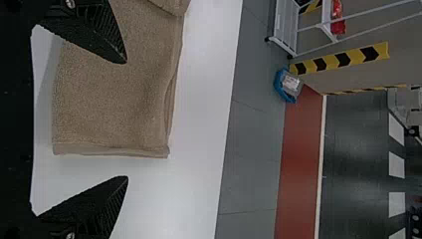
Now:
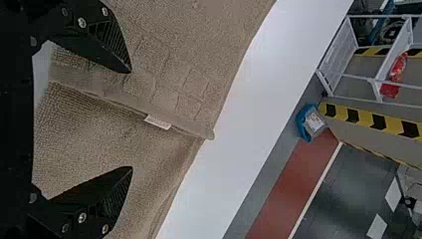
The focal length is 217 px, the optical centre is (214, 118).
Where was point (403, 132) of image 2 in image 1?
[366, 58]
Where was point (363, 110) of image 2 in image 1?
[326, 54]
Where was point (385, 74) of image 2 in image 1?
[329, 16]
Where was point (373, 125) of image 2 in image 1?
[340, 64]
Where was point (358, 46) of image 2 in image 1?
[300, 6]
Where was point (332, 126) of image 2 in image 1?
[307, 80]
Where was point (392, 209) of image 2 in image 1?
[402, 144]
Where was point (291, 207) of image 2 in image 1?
[306, 170]
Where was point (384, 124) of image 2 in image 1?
[348, 59]
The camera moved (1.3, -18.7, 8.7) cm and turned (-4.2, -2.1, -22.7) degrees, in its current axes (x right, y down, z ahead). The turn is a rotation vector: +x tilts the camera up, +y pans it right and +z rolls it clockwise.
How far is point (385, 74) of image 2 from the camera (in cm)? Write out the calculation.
In image 1: (329, 16)
Lens distortion: small
Corrected for the turn = (329, 16) rotated by (4.2, 2.1, 22.7) degrees = (379, 51)
Parallax in y = 51 - 74 = -23 px
Pixels from centre = 51 - 118 = -67 px
Depth = (focal length * move down - pixels from centre * move ahead) / parallax = (217 * (-18.7) - (-67) * 8.7) / (-23) = (-4057.9 - (-582.9)) / (-23) = -3475 / (-23) = 151.1 cm
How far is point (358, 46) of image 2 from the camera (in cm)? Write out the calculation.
In image 1: (300, 6)
Lens distortion: small
Corrected for the turn = (300, 6) rotated by (4.2, 2.1, 22.7) degrees = (355, 30)
Parallax in y = 30 - 46 = -16 px
Pixels from centre = 30 - 118 = -88 px
Depth = (focal length * move down - pixels from centre * move ahead) / parallax = (217 * (-18.7) - (-88) * 8.7) / (-16) = (-4057.9 - (-765.6)) / (-16) = -3292.3 / (-16) = 205.8 cm
